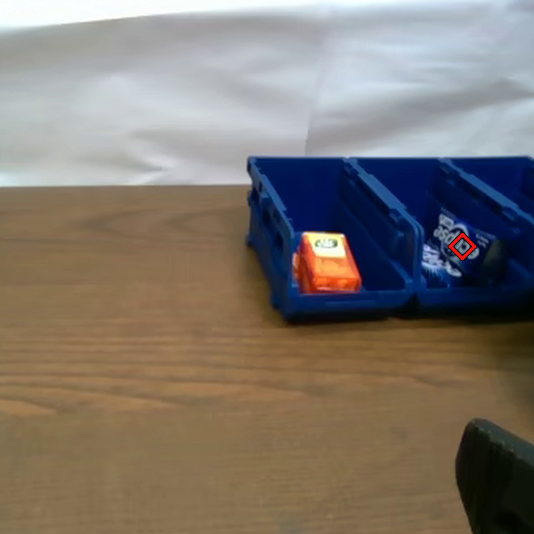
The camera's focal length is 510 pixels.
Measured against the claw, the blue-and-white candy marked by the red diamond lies right.
